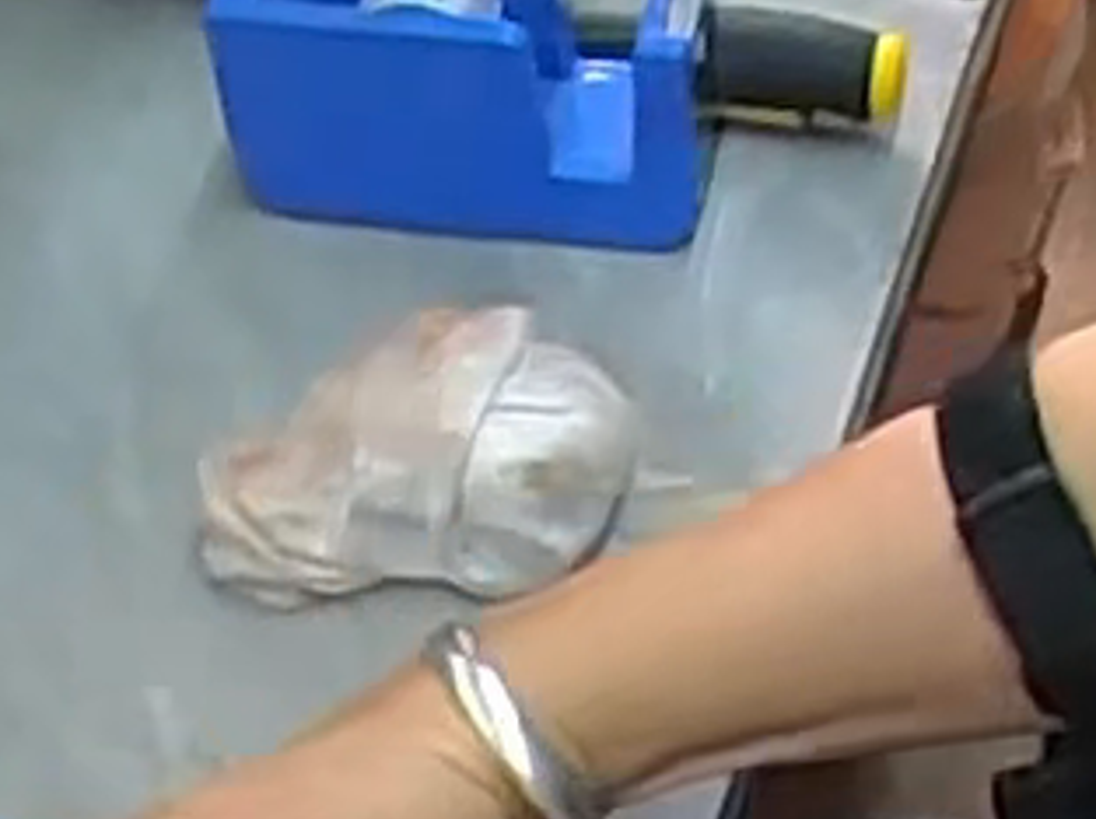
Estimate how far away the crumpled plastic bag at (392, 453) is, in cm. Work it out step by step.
Edge pixels: (199, 461), (638, 448)
Physical span ≈ 10.9 cm
Span in the image = √((638 - 199)² + (461 - 448)²) = 439 px
Focal length ≈ 2330 px
Distance from the camera = focal length · physical span / span in the image = 2330 · 10.9 / 439 = 57.9 cm
